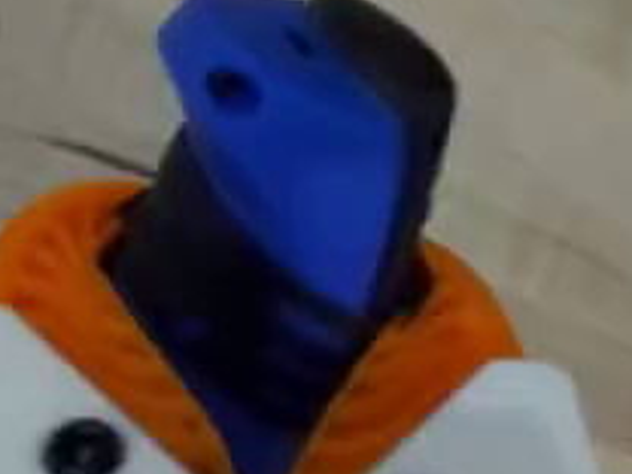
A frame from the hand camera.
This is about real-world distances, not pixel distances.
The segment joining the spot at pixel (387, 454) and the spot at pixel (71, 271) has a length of 57 millimetres.
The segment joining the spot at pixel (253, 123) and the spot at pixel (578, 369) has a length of 340 millimetres.
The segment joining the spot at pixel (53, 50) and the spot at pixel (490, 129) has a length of 171 millimetres.
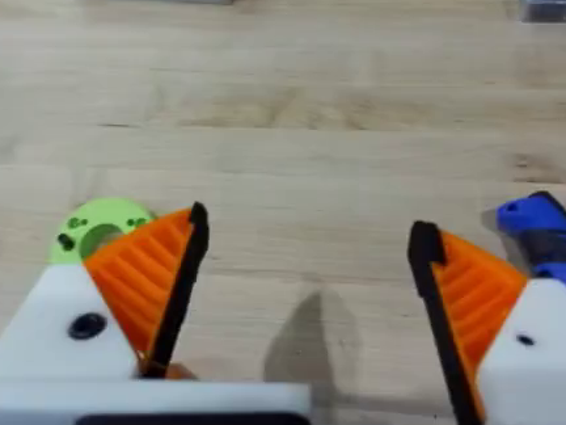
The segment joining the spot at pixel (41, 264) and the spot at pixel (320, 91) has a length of 283 millimetres.
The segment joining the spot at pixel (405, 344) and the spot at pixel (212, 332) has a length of 144 millimetres.
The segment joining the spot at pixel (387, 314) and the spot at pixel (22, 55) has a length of 445 millimetres.
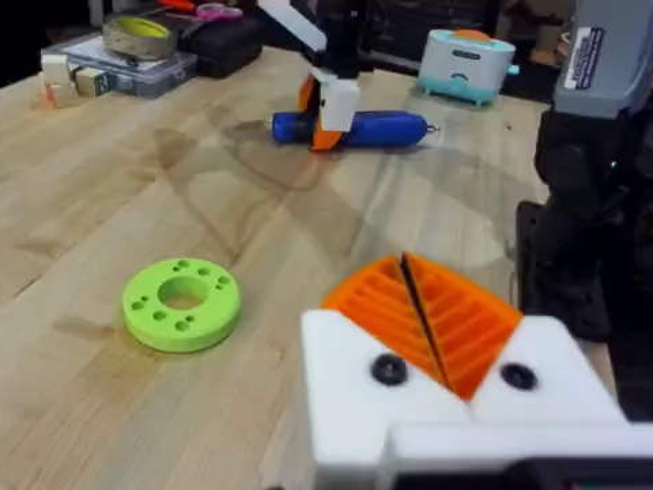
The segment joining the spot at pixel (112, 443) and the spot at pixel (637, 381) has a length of 1530 millimetres.
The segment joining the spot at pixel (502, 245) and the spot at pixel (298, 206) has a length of 211 millimetres.
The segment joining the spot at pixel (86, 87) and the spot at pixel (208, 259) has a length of 398 millimetres.
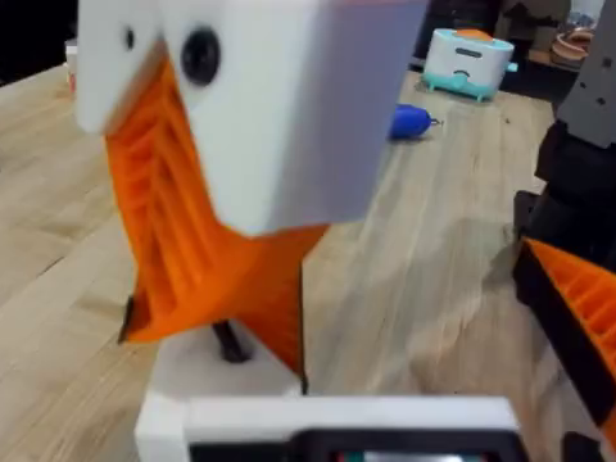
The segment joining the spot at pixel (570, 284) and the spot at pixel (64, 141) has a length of 559 millimetres.
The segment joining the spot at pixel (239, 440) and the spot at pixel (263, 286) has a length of 41 millimetres.
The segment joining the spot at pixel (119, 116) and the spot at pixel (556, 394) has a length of 352 millimetres.
